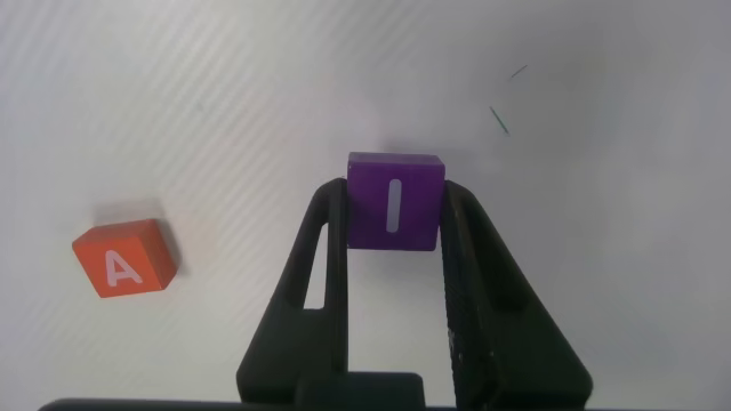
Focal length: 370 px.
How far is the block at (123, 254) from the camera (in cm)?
15.9
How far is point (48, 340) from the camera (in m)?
0.187
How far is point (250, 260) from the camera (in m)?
0.170
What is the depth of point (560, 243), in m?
0.171
